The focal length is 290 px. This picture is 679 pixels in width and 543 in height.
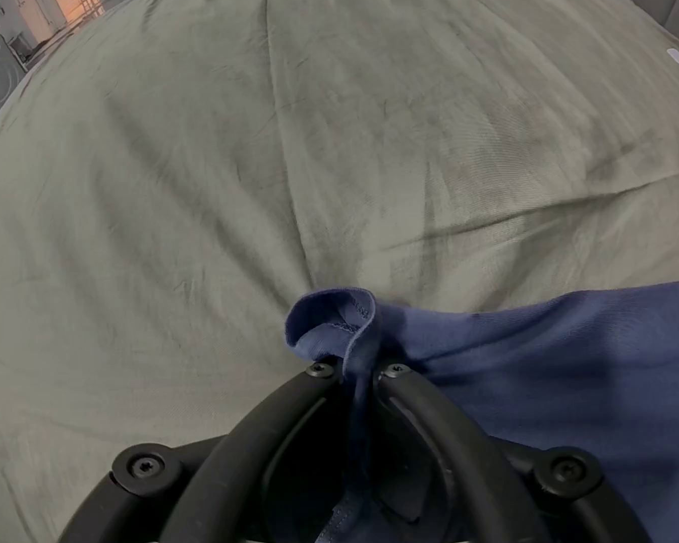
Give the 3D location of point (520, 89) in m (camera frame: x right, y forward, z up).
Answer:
(0.116, 0.132, 0.112)

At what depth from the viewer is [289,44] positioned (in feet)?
0.516

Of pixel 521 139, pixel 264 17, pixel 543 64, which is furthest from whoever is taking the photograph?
pixel 264 17

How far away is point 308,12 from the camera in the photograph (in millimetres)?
175

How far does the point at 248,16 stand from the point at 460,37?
0.628 ft

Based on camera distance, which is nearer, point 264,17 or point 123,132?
point 123,132

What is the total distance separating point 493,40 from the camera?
0.499 ft

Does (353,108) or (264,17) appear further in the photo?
(264,17)

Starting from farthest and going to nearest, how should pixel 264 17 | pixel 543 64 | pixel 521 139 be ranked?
1. pixel 264 17
2. pixel 543 64
3. pixel 521 139

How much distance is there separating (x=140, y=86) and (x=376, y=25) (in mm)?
195

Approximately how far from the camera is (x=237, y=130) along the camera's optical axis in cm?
13.7

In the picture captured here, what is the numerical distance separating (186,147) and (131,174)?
43mm

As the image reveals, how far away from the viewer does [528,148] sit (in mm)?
118

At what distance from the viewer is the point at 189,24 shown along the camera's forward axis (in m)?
0.194

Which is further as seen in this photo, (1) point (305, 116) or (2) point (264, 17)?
(2) point (264, 17)

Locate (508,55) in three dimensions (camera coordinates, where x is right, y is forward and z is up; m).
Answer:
(0.125, 0.145, 0.156)

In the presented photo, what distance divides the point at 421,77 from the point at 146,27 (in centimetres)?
35.9

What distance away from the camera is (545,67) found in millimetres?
141

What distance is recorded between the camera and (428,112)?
0.420ft

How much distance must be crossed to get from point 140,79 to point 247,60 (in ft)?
0.346

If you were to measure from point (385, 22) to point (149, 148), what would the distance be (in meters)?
0.194

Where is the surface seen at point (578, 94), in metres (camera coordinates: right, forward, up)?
(0.176, 0.131, 0.122)

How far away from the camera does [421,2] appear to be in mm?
176
